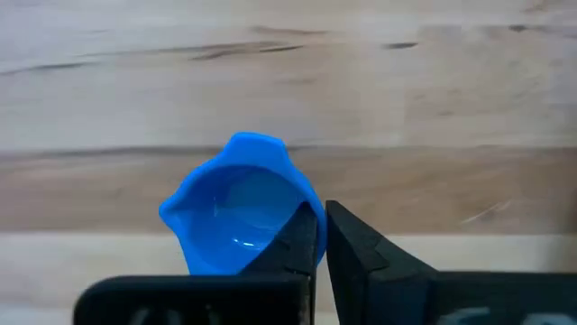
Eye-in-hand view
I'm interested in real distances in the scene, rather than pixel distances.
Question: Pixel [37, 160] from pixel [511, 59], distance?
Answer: around 18.7 centimeters

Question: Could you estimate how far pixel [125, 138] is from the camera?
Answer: around 11.6 centimeters

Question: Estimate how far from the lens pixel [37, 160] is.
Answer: around 11.9 centimeters

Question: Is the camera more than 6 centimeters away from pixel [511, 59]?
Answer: yes

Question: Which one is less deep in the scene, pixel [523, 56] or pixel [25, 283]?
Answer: pixel [523, 56]

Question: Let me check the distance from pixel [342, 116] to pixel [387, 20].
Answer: around 3.6 centimeters

